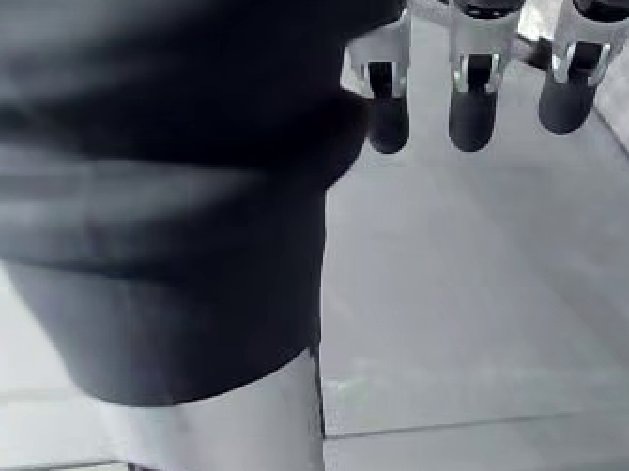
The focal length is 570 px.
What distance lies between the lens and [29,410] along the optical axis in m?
0.224

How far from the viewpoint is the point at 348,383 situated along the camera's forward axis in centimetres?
28.4

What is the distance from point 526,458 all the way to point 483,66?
0.767ft

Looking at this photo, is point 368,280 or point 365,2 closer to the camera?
point 365,2

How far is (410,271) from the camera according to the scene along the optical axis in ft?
1.187

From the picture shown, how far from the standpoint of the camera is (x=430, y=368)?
0.312 m

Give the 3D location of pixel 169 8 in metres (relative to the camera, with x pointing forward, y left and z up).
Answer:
(0.046, 0.010, 0.017)

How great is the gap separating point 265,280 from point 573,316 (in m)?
0.402

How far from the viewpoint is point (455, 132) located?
17.0cm

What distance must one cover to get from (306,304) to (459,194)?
1.331ft

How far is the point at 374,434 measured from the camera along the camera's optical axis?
10.58 inches

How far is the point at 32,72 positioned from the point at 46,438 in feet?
0.674

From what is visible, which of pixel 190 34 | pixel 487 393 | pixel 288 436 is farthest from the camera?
pixel 487 393

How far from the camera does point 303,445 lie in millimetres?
81

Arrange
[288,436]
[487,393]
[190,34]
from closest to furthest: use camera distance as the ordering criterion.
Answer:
[190,34] → [288,436] → [487,393]

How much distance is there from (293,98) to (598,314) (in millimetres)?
441

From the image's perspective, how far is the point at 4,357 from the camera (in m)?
0.235

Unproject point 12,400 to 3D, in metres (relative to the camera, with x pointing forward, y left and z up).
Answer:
(0.225, 0.109, -0.061)

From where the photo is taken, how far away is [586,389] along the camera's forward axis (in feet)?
1.164

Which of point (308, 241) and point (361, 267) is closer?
point (308, 241)

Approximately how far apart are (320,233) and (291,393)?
0.022 metres

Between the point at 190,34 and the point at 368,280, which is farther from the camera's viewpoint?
the point at 368,280

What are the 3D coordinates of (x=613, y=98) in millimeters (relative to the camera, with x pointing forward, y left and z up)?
(675, -374, 174)
